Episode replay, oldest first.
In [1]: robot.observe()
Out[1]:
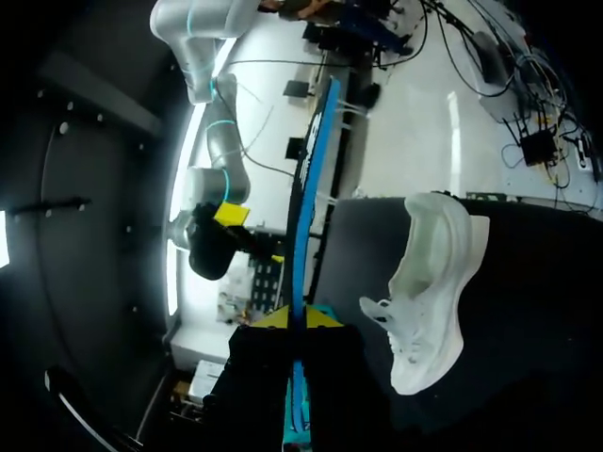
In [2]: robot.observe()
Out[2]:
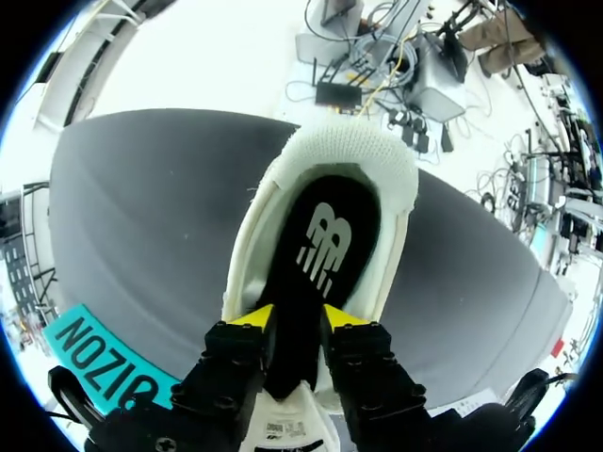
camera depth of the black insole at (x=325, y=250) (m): 0.13
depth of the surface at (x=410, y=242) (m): 0.17
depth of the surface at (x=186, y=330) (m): 0.20
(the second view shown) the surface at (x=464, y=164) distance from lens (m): 0.83
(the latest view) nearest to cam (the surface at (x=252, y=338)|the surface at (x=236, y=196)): surface at (x=252, y=338)
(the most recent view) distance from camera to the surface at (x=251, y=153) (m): 0.16
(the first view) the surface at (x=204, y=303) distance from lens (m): 3.25
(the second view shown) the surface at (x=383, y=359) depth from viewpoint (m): 0.06
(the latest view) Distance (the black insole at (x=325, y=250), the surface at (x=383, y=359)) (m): 0.08
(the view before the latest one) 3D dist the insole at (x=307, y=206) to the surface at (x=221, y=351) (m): 3.84
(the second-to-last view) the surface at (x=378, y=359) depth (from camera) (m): 0.34
